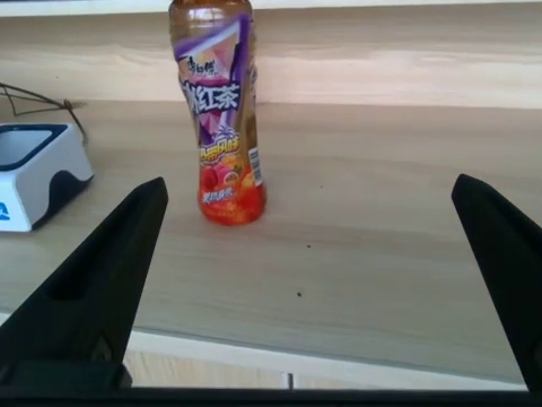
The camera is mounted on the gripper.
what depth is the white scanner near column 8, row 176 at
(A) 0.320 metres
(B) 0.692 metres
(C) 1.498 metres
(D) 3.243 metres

(A)

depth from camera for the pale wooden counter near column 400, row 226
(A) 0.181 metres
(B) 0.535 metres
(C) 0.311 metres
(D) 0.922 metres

(C)

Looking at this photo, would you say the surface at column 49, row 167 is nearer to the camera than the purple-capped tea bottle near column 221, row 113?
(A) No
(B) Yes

(A)

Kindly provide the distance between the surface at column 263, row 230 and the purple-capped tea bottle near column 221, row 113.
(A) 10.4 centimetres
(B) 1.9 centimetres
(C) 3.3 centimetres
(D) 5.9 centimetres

(A)

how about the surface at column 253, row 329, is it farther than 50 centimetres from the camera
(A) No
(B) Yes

(A)

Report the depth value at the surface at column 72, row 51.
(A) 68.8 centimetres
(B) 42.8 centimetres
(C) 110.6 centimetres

(A)

